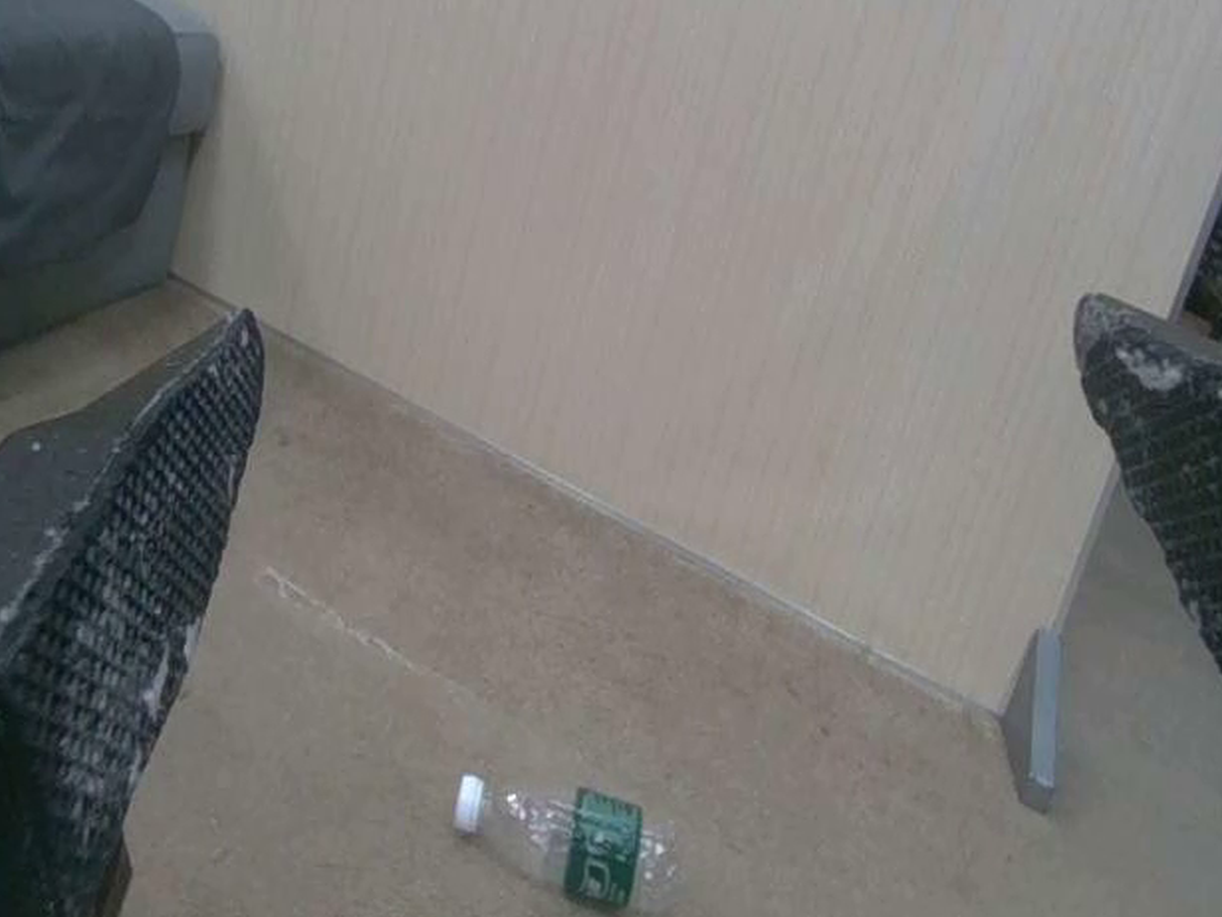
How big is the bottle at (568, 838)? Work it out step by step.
Actual size ≈ 19.7 cm
Opposite edges: (458, 802), (676, 875)
Apparent size = √((676 - 458)² + (875 - 802)²) = 230 px
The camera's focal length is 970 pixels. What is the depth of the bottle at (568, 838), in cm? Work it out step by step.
Depth = focal length × actual size / apparent size = 970 × 19.7 / 230 = 83.1 cm
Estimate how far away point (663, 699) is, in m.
1.034
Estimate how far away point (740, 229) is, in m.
1.211
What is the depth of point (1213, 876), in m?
1.158
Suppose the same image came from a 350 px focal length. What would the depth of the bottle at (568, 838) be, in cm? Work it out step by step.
Depth = focal length × actual size / apparent size = 350 × 19.7 / 230 = 30.0 cm
